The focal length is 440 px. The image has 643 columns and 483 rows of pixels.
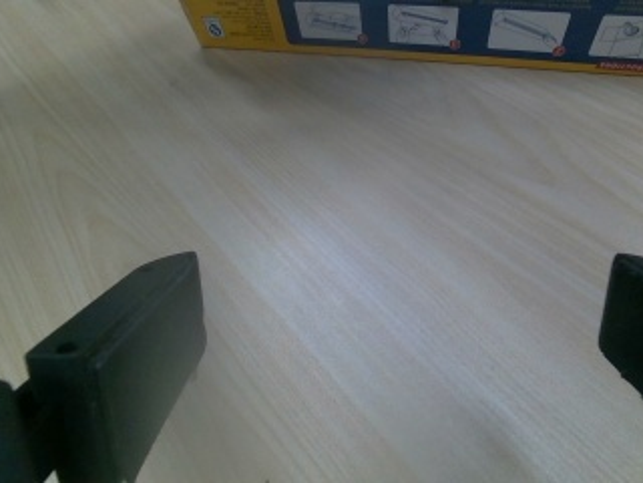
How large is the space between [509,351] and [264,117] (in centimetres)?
17.0

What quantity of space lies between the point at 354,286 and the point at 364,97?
0.372 feet

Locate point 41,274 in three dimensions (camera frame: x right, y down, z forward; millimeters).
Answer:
(-127, 15, 210)

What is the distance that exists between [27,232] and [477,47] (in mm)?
248

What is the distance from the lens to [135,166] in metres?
0.237

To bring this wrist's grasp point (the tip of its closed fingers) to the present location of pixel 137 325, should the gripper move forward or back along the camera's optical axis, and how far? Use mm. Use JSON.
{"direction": "back", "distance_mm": 40}

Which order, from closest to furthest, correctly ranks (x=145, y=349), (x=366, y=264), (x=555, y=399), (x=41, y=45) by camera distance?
(x=145, y=349)
(x=555, y=399)
(x=366, y=264)
(x=41, y=45)

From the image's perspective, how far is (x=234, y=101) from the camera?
0.253 m

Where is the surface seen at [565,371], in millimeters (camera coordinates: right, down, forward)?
(87, 46, 148)

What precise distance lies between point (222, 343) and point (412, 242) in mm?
88

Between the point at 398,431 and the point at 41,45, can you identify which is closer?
the point at 398,431

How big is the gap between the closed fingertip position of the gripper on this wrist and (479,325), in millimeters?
70

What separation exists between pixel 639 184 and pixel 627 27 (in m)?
0.080

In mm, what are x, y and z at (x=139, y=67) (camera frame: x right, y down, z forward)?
(-113, -109, 284)

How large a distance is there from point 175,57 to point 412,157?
172 mm

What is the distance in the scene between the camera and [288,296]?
182mm

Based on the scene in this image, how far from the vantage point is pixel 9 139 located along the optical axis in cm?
26.5

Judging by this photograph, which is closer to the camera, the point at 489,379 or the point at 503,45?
the point at 489,379

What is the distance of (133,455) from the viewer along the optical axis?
72 millimetres

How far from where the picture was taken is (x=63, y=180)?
241 mm

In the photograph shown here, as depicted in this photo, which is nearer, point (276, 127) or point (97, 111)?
point (276, 127)

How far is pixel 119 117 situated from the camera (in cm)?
26.1

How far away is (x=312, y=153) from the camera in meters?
0.221

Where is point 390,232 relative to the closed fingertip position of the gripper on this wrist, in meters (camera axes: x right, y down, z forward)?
(0.012, -0.010, 0.079)

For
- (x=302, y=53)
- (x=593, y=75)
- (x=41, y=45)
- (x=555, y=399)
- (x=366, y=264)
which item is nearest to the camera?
(x=555, y=399)

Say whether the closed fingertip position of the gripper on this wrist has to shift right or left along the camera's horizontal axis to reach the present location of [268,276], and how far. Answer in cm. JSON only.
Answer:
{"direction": "left", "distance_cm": 4.1}

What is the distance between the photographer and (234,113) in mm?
247
